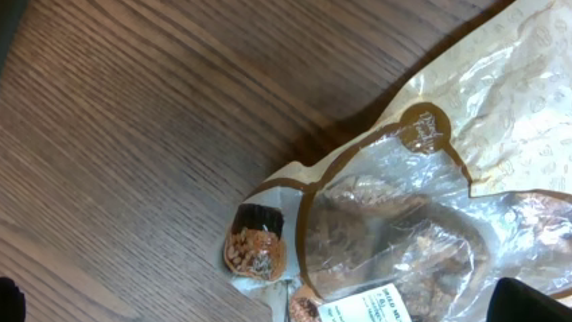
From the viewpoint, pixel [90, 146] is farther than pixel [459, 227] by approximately 3.6 cm.
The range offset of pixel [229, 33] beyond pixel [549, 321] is 13.8 cm.
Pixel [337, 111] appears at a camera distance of 21.8 cm.
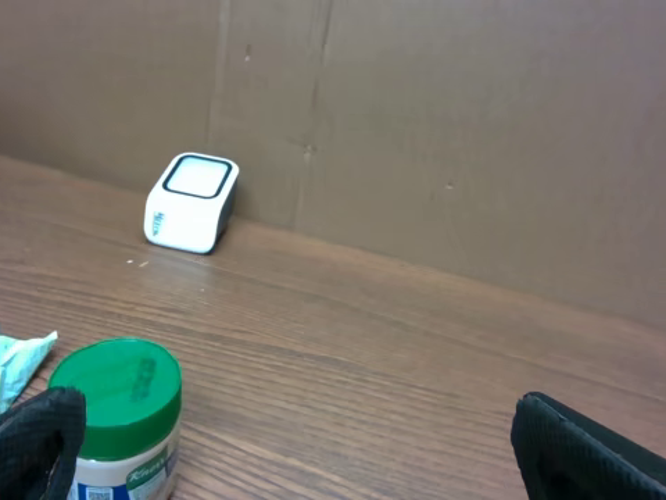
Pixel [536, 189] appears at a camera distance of 57.7 cm.
